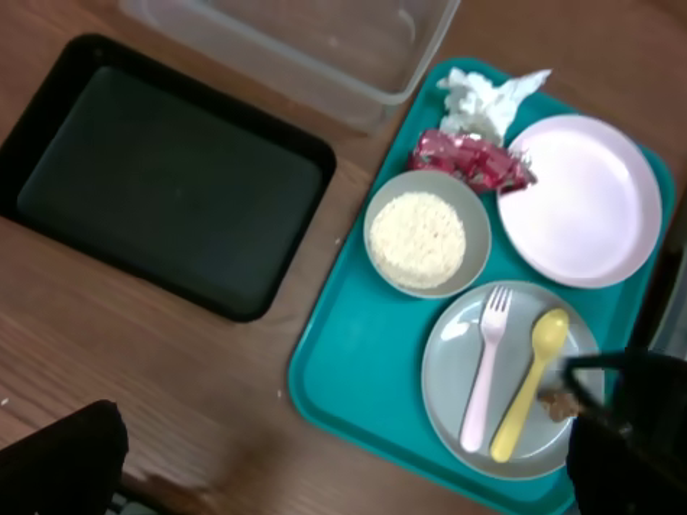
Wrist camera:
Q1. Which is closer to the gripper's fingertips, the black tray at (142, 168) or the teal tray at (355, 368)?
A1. teal tray

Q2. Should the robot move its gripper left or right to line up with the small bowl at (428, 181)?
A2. right

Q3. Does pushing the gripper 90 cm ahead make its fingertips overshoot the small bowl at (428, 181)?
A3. yep

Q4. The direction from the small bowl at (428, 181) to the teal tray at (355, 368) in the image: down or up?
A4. down

